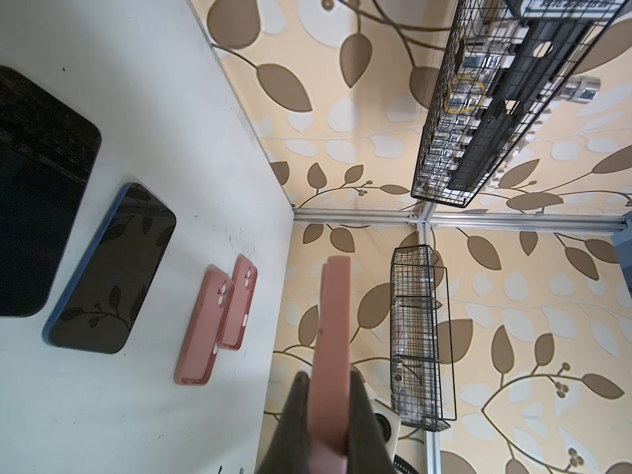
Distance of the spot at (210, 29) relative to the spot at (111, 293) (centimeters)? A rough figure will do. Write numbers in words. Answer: thirty-eight centimetres
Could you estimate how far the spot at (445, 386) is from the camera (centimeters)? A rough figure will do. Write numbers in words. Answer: sixty-four centimetres
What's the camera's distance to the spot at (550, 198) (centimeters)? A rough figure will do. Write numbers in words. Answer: sixty-seven centimetres
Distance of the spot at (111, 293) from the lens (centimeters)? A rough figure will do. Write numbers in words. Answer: twenty-five centimetres
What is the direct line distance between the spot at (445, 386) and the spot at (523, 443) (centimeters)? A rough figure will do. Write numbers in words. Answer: nineteen centimetres
